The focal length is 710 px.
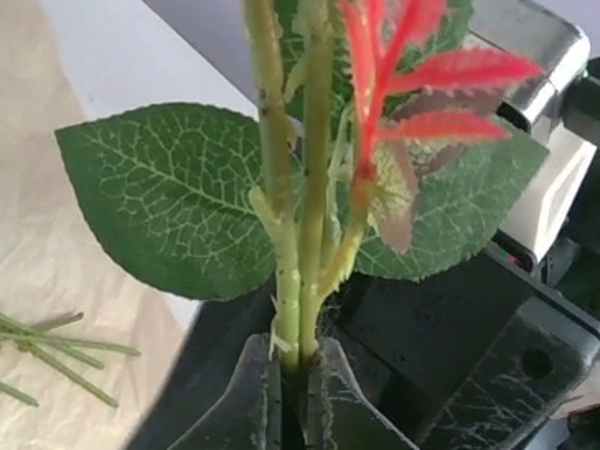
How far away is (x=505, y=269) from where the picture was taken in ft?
0.597

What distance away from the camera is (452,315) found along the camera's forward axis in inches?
7.49

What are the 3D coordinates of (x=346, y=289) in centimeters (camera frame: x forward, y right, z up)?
(21.2, 1.4, -2.0)

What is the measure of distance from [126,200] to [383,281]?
10.1 cm

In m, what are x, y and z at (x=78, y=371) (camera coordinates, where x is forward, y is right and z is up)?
(0.556, -0.176, -0.117)

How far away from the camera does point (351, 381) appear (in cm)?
11.3

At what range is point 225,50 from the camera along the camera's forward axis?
876 mm

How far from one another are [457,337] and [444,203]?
0.264ft

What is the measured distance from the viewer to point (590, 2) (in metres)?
0.727

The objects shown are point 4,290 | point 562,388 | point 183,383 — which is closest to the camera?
point 562,388

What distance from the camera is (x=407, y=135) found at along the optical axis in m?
0.104

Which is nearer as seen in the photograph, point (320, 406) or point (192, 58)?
point (320, 406)

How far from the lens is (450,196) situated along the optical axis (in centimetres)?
11.8

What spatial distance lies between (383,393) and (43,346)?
407 mm

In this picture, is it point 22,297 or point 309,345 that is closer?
point 309,345

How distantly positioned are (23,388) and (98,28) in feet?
1.279

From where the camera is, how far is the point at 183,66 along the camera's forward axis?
2.626ft

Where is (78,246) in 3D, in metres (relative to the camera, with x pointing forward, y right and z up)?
(0.601, -0.188, -0.019)

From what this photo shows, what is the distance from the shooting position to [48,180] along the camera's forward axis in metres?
0.612

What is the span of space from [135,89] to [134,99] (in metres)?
0.013

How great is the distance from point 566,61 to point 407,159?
0.254 ft

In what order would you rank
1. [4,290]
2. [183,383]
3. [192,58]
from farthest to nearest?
[192,58] > [4,290] > [183,383]
